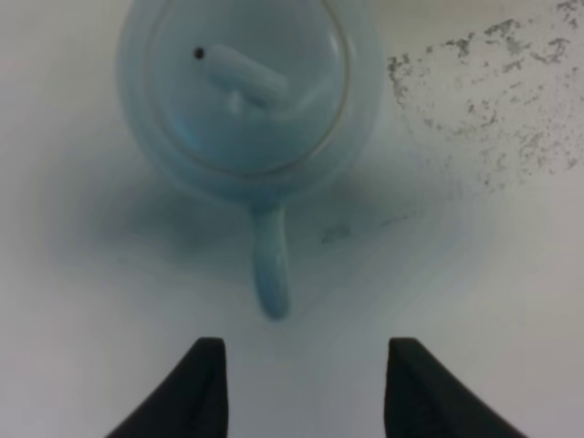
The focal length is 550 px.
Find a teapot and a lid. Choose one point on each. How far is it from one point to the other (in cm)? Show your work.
Teapot: pixel (250, 98), depth: about 19.8 cm
Lid: pixel (246, 78), depth: about 19.6 cm
Gap across the image: about 0.7 cm
Depth gap = 19.8 - 19.6 = 0.2 cm
Straight-line distance = sqrt(gap across the image^2 + depth gap^2) = sqrt(0.7^2 + 0.2^2) = 0.7 cm
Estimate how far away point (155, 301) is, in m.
0.222
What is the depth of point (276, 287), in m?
0.220
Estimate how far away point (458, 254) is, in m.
0.215
